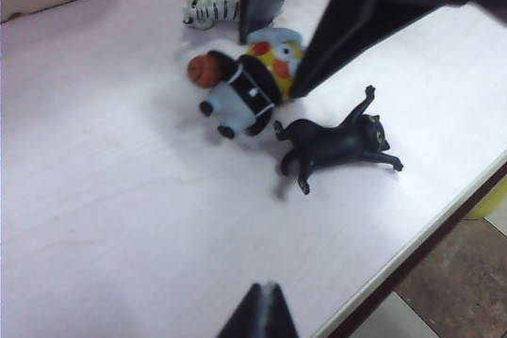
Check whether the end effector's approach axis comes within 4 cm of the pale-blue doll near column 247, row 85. Yes
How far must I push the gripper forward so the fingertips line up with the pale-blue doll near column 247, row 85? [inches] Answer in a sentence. The forward offset of the pale-blue doll near column 247, row 85 from the gripper's fingertips along the tool axis is 4.6 in.
